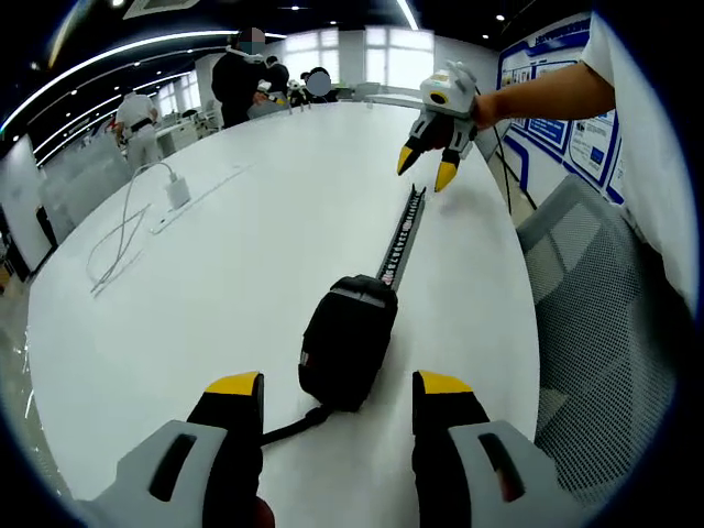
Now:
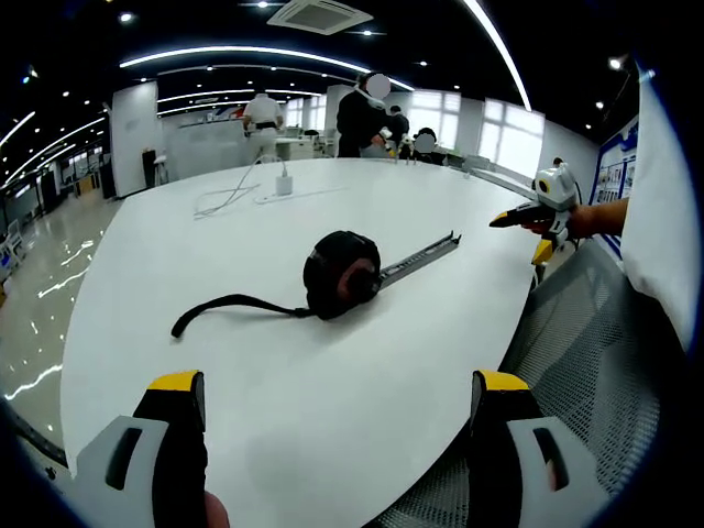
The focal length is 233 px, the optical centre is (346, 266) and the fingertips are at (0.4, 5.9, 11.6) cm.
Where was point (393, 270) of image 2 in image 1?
[387, 276]
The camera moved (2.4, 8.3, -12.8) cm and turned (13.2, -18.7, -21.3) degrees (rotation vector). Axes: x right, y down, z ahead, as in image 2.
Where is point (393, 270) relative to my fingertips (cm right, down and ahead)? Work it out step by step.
Same point in image 1: (387, 276)
Lens distortion: small
With the camera's turn undone = (387, 276) rotated by (-13.2, 18.7, 21.3) degrees = (457, 368)
Parallax in y = 368 − 270 = 98 px
Pixels from centre = 368 − 266 = 102 px
Depth = (focal length × move down − pixels from centre × move ahead) ÷ parallax = (233 × 8.3 − 102 × (-12.8)) ÷ 98 = (1933.9 − (-1305.6)) ÷ 98 = 3239.5 ÷ 98 = 33.1 cm
Right of the camera = (x − centre x) × depth ÷ focal length = (393 − 346) × 33.1 ÷ 233 = 6.7 cm
Down from the camera = (y − centre y) × depth ÷ focal length = (270 − 266) × 33.1 ÷ 233 = 0.6 cm
Offset = (right, down, depth) − fingertips = (6.7, 0.6, 33.1) − (0.4, 5.9, 11.6) = (6.3, -5.3, 21.5) cm
Is that point where the fingertips would close? no
